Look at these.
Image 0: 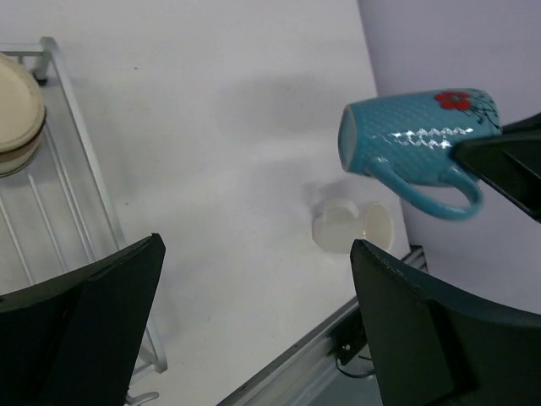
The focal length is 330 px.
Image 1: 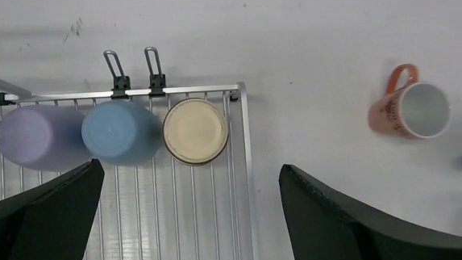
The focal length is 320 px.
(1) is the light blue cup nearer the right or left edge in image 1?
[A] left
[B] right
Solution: A
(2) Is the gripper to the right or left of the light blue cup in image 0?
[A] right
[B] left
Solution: B
